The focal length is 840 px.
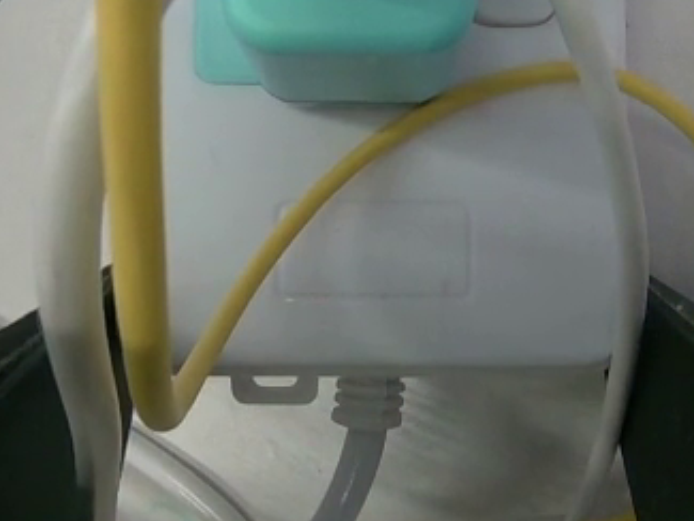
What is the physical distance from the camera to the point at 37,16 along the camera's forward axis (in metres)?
0.233

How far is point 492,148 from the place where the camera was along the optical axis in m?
0.115

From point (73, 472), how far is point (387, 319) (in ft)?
0.152

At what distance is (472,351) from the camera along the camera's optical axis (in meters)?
0.117

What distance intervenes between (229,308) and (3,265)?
153 millimetres

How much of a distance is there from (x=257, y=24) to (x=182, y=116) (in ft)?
0.112

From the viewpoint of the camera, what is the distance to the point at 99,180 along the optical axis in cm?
7.0

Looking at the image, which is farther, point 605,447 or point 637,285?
point 605,447

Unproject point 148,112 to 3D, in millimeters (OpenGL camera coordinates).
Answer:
(-15, 11, -62)

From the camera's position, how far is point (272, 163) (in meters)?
0.115

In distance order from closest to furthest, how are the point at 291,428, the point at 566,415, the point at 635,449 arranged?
the point at 635,449
the point at 566,415
the point at 291,428

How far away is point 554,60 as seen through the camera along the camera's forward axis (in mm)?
115

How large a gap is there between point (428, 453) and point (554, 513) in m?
0.027

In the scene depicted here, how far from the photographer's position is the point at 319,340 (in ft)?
0.384

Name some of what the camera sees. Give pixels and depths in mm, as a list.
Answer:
- socket [389,259]: 116 mm

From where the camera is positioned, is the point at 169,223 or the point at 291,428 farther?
the point at 291,428

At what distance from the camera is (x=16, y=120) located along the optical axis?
23.9 centimetres

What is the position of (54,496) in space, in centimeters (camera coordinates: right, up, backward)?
(-3.7, -3.0, -11.0)
